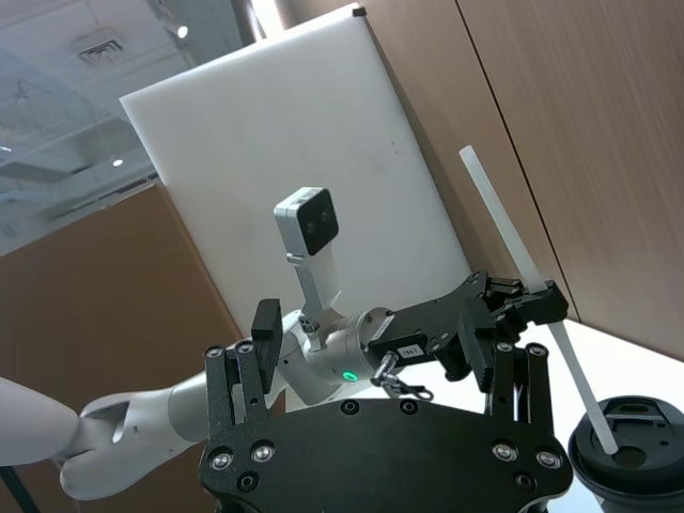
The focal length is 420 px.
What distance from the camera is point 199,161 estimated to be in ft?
2.727

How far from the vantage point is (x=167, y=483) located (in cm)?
88.4

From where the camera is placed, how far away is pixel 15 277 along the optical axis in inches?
31.31

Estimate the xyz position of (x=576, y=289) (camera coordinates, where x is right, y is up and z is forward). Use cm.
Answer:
(34.3, -5.0, 61.6)

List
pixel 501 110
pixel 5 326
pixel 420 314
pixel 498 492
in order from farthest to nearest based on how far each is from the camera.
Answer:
pixel 5 326, pixel 501 110, pixel 420 314, pixel 498 492

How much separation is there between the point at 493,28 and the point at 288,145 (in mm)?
459

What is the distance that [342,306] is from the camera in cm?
95.9

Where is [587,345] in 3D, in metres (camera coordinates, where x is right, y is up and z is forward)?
(0.346, -0.128, 0.593)

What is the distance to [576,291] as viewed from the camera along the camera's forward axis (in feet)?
2.027

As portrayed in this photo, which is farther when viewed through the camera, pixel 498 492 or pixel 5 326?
pixel 5 326

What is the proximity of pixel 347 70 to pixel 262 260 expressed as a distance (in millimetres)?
427

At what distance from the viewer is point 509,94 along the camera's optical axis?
0.541 metres

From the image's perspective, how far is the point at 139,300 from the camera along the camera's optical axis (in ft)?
2.772

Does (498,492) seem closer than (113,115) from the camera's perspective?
Yes

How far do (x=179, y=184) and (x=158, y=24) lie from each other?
84.99 inches

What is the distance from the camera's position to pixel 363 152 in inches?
34.78

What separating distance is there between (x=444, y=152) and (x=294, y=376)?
572mm
